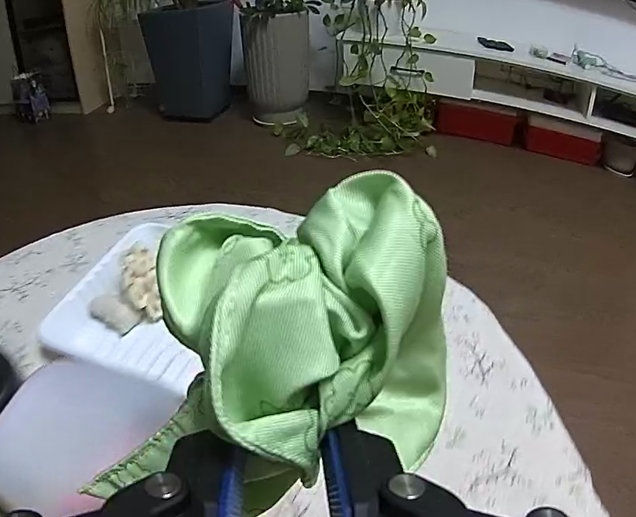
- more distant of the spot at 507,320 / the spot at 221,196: The spot at 221,196.
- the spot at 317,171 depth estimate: 1.66 m.
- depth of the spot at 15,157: 1.91 m.
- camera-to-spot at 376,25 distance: 1.64 m.
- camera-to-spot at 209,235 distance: 0.11 m.
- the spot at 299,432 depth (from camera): 0.09 m.
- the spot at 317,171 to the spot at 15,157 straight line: 1.47 m.
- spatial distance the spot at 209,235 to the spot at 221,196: 1.47 m.
